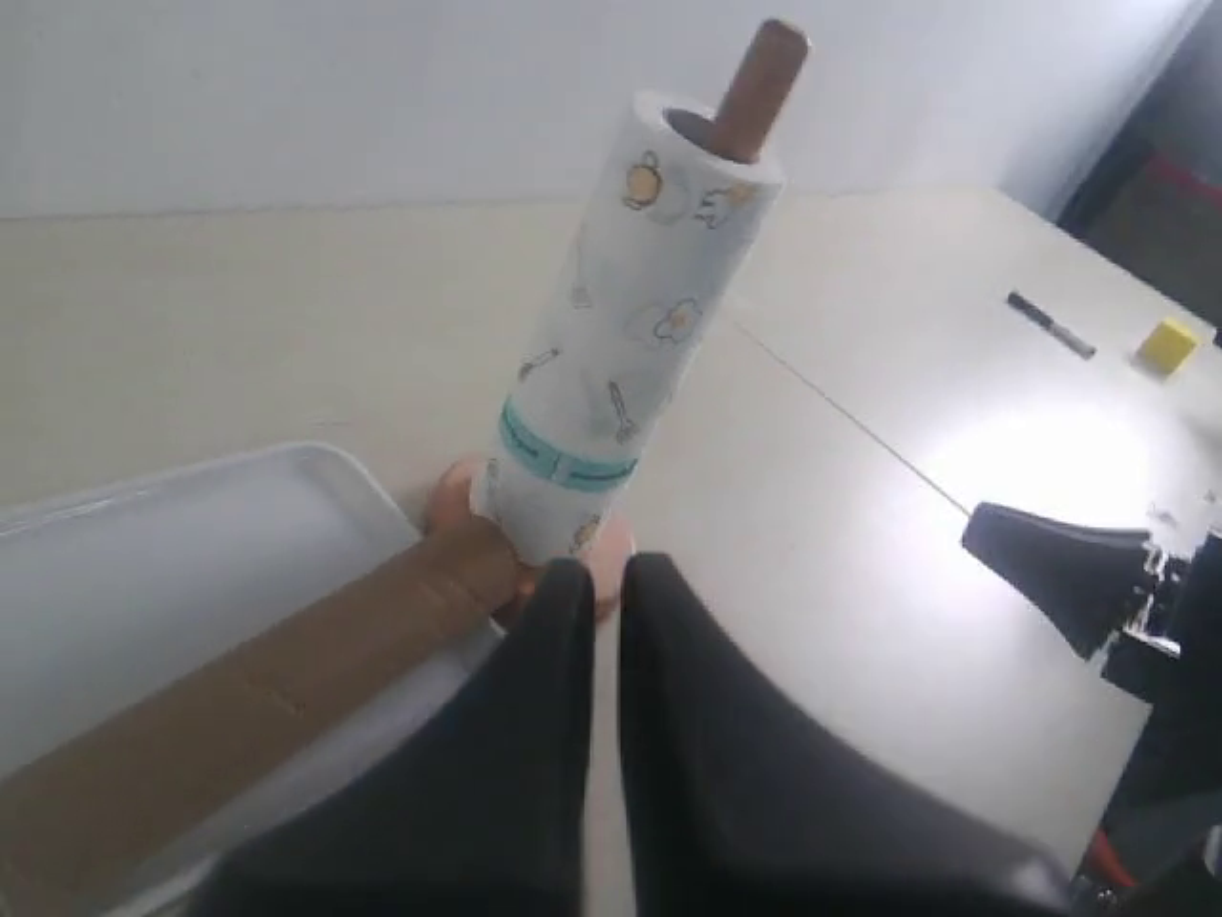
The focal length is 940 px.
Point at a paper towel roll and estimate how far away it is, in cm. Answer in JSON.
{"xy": [673, 220], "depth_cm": 40.1}
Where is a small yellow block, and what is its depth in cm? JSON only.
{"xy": [1169, 344], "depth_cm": 138.9}
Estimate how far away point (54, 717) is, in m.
0.37
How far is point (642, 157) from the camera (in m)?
0.39
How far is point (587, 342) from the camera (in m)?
0.44
